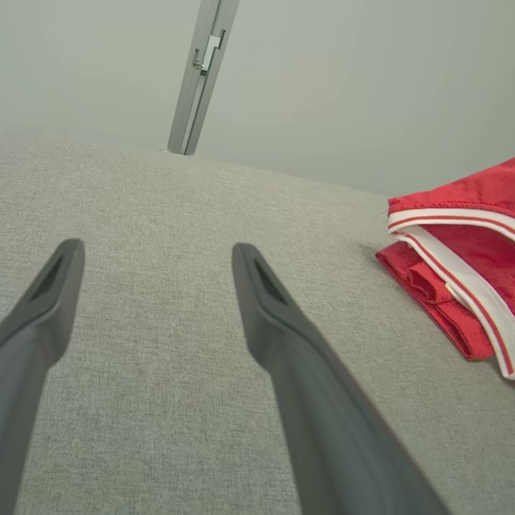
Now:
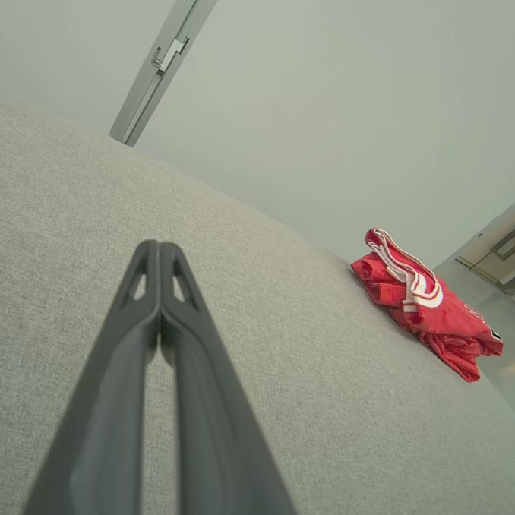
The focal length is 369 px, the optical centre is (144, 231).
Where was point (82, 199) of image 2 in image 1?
[164, 225]
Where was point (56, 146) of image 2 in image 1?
[125, 177]
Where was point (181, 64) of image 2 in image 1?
[222, 59]
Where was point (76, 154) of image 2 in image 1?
[145, 180]
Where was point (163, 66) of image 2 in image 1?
[205, 66]
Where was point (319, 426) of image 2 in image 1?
[493, 422]
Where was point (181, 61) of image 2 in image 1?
[222, 55]
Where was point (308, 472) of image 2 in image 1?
[494, 479]
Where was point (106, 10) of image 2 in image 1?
[137, 29]
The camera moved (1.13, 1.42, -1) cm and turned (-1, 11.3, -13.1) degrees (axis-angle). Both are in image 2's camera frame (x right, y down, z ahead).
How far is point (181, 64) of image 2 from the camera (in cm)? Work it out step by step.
Same point in image 1: (222, 59)
Lens distortion: small
Without the rotation = (222, 59) rotated by (1, -11.3, 13.1) degrees = (186, 70)
Disparity in y = 70 - 64 = 6 px, too small to triangulate
Estimated depth: about 72.1 cm
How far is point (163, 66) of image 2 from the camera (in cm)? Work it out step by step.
Same point in image 1: (205, 66)
Lens distortion: small
Without the rotation = (205, 66) rotated by (1, -11.3, 13.1) degrees = (168, 72)
Disparity in y = 72 - 66 = 6 px, too small to triangulate
Estimated depth: about 71.9 cm
